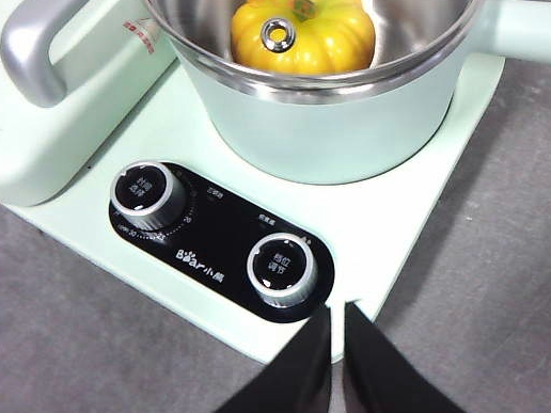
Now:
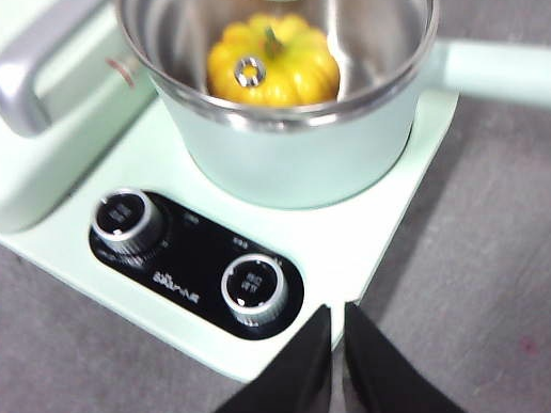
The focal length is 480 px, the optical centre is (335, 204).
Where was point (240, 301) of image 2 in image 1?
[266, 282]
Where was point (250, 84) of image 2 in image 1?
[278, 49]
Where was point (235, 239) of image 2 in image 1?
[261, 216]
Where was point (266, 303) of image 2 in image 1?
[294, 285]
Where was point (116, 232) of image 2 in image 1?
[137, 207]
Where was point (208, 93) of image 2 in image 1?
[232, 59]
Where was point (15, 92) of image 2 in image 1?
[29, 59]
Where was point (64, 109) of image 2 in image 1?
[81, 75]
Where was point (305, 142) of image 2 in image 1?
[337, 113]
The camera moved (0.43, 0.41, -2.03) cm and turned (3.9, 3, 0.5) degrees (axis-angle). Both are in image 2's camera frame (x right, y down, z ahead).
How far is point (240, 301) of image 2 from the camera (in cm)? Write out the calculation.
Match in image 1: (266, 282)
Lens distortion: small
With the camera's turn undone = (266, 282) rotated by (-3.9, -3, -0.5) degrees = (240, 318)
Shift in y = 318 - 301 = 17 px
Pixels from centre = 318 - 204 = 114 px
Depth = (focal length × move down - pixels from centre × move ahead) / shift = (480 × 0.41 - 114 × (-2.03)) / 17 = (196.8 - (-231.42)) / 17 = 428.22 / 17 = 25.2 cm
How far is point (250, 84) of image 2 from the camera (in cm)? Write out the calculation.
Match in image 1: (278, 49)
Lens distortion: small
With the camera's turn undone = (278, 49) rotated by (-3.9, -3, -0.5) degrees = (252, 84)
Shift in x = 252 - 250 = 2 px, too small to triangulate
Depth ≈ 26.5 cm
